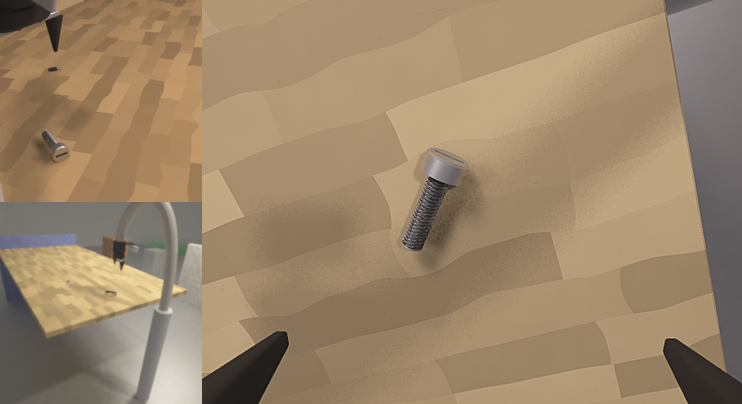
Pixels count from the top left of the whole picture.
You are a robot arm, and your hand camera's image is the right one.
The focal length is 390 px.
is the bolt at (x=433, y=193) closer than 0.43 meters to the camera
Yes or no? Yes
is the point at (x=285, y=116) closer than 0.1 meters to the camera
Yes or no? No
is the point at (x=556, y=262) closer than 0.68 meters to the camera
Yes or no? Yes
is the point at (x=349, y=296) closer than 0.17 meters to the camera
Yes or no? No
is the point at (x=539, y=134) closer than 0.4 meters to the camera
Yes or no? Yes
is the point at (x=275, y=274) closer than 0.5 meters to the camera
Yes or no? Yes
